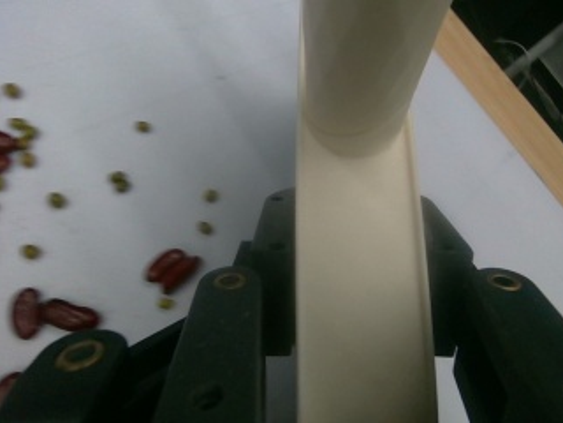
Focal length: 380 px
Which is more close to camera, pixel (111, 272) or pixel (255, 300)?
pixel (255, 300)
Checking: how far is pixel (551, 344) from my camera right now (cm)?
about 5.3cm
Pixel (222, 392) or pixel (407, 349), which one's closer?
pixel (222, 392)
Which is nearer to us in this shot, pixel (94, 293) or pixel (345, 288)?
pixel (345, 288)
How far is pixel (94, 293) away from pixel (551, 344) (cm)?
about 12.4cm
